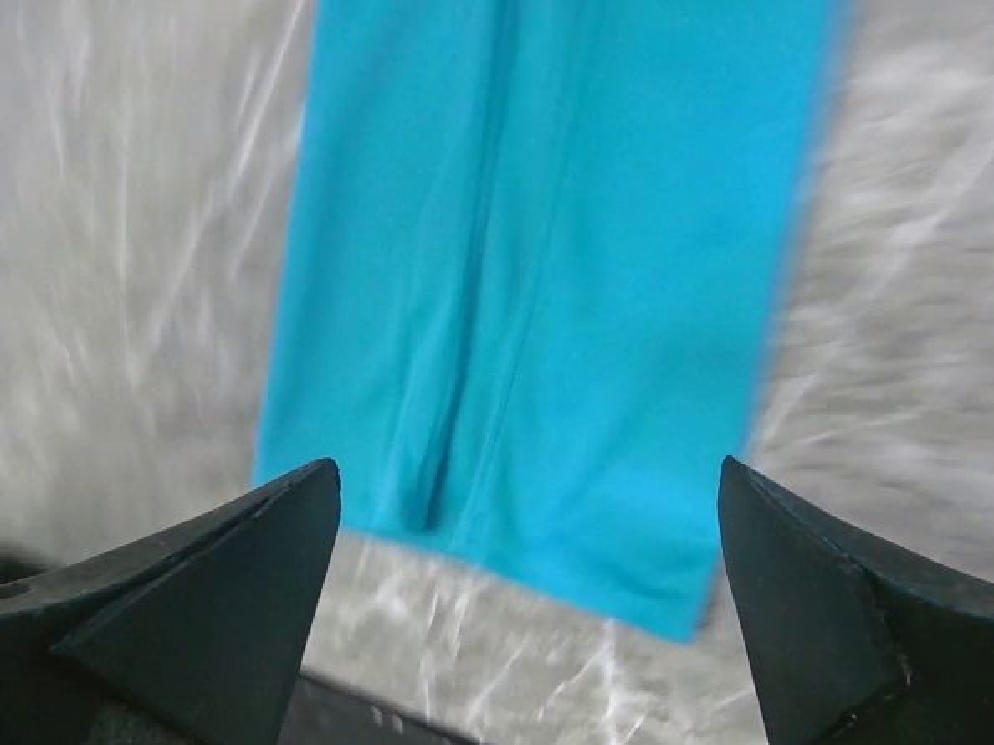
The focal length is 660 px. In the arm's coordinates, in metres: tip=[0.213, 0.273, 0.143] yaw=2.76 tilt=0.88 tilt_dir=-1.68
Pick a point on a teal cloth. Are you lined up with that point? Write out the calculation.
Teal cloth: pixel (548, 191)
Where the gripper would land, going straight down: (636, 431)
Error right in the picture ~ -0.037 m
Error up in the picture ~ 0.100 m
Picture right, in the arm's axes = (cos(yaw), sin(yaw)) = (cos(2.76), sin(2.76)) = (-0.928, 0.372)
Picture up, in the arm's axes = (-sin(yaw), cos(yaw)) = (-0.372, -0.928)
Move = error right * picture right + error up * picture up = -0.037 * (-0.928, 0.372) + 0.100 * (-0.372, -0.928) = (-0.003, -0.107) m
Target = tip + move = (0.213, 0.273) + (-0.003, -0.107) = (0.210, 0.166) m
Distance to move = sqrt((-0.003)**2 + (-0.107)**2) = 0.107 m
Lined up (within 0.02 m)? 0.107 >= 0.02, so no
